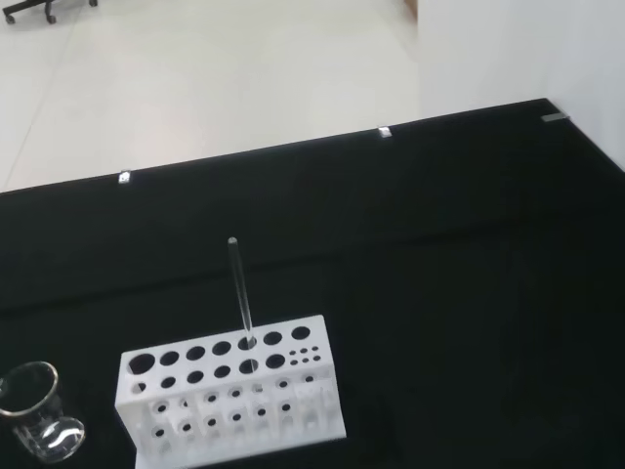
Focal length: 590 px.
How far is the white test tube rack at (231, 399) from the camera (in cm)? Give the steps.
Real size ~ 22.8 cm
Opposite edges: (120, 417), (335, 375)
Apparent size = sqrt((335 - 120)**2 + (417 - 375)**2) = 219 px
Distance = focal length * real size / apparent size = 590 * 22.8 / 219 = 61.4 cm
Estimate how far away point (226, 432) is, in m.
0.65
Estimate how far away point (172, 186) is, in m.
1.08
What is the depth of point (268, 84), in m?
2.93
